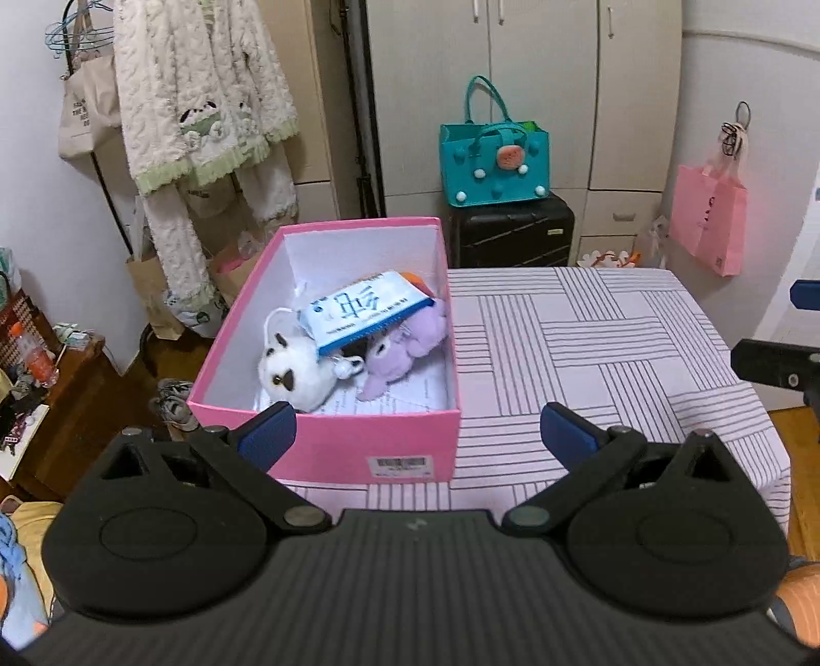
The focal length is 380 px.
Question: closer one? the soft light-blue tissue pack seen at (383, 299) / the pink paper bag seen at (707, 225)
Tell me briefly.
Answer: The soft light-blue tissue pack.

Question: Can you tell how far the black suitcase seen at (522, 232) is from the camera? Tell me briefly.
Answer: Maybe 40.1 inches.

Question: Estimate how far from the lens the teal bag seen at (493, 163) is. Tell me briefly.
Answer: Close to 37.2 inches.

